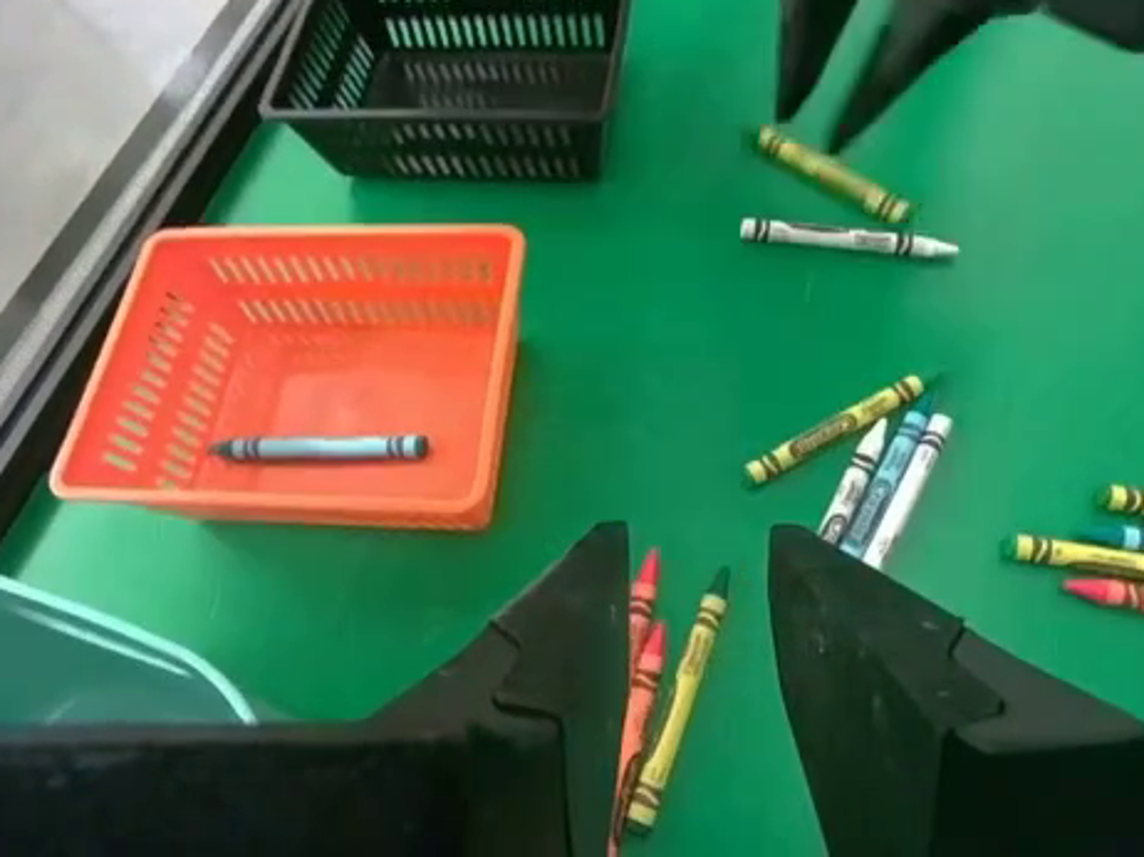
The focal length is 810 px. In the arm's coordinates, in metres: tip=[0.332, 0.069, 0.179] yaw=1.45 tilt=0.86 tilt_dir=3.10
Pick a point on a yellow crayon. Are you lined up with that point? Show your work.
Yellow crayon: at (687, 692)
Where the gripper would land if it went straight down: (712, 741)
Error right in the image ≈ -0.008 m
Error up in the image ≈ 0.014 m
Image right, in the arm's axes = (cos(yaw), sin(yaw)) = (cos(1.45), sin(1.45)) = (0.121, 0.993)
Image up, in the arm's axes = (-sin(yaw), cos(yaw)) = (-0.993, 0.121)
Move = error right × image right + error up × image up = -0.008 × (0.121, 0.993) + 0.014 × (-0.993, 0.121) = (-0.015, -0.006) m
Target = tip + move = (0.332, 0.069) + (-0.015, -0.006) = (0.317, 0.063) m
Distance to move = √((-0.015)² + (-0.006)²) = 0.016 m
Lined up (within 0.02 m)? 0.016 < 0.02, so yes
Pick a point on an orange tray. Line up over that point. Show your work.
Orange tray: at (449, 261)
Where the gripper would land if it went straight down: (712, 741)
Error right in the image ≈ -0.094 m
Error up in the image ≈ 0.169 m
Image right, in the arm's axes = (cos(yaw), sin(yaw)) = (cos(1.45), sin(1.45)) = (0.121, 0.993)
Image up, in the arm's axes = (-sin(yaw), cos(yaw)) = (-0.993, 0.121)
Move = error right × image right + error up × image up = -0.094 × (0.121, 0.993) + 0.169 × (-0.993, 0.121) = (-0.179, -0.073) m
Target = tip + move = (0.332, 0.069) + (-0.179, -0.073) = (0.153, -0.004) m
Distance to move = √((-0.179)² + (-0.073)²) = 0.193 m
Lined up to begin with (within 0.02 m)? 0.193 ≥ 0.02, so no
